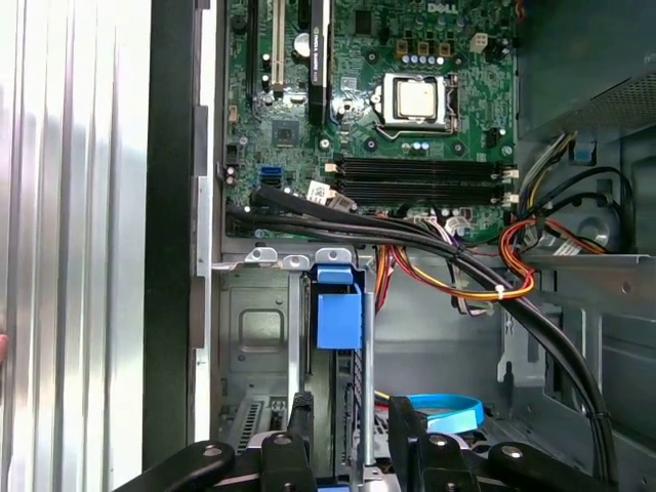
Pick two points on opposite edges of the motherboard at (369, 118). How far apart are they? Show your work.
Actual span ≈ 24.7 cm
Endpoints: (225, 116), (513, 120)
Span in pixels = √((513 - 225)² + (120 - 116)²) = 288 px
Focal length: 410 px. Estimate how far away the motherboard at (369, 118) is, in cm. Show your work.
Depth = focal length · actual span / span in pixels = 410 · 24.7 / 288 = 35.2 cm
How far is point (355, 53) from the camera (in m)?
0.343
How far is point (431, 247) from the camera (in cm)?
28.1
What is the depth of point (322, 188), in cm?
26.8
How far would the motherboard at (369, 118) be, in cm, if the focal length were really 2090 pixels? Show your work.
Depth = focal length · actual span / span in pixels = 2090 · 24.7 / 288 = 179.2 cm
